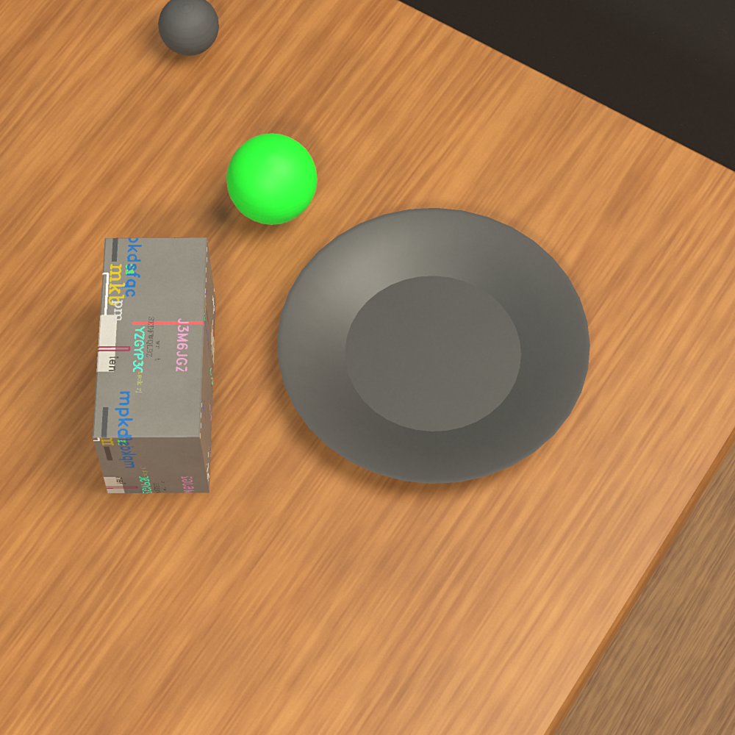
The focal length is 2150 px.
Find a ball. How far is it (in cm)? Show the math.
Position in the image: (188, 26)
Opposite edges: (159, 27), (218, 27)
Size in the image = 218 - 159 = 59 px
True size: about 3.9 cm
Depth = focal length * true size / size in the image = 2150 * 3.9 / 59 = 142.1 cm
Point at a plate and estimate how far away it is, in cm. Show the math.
Position in the image: (433, 345)
Opposite edges: (278, 345), (589, 345)
Size in the image = 589 - 278 = 311 px
True size: about 18.9 cm
Depth = focal length * true size / size in the image = 2150 * 18.9 / 311 = 130.7 cm
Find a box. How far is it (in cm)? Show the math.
Position in the image: (155, 365)
Opposite edges: (150, 492), (158, 237)
Size in the image = sqrt((158 - 150)^2 + (492 - 237)^2) = 255 px
True size: about 15.1 cm
Depth = focal length * true size / size in the image = 2150 * 15.1 / 255 = 127.3 cm
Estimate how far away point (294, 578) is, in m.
1.25
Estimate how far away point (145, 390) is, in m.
1.22
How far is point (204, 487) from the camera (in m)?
1.27
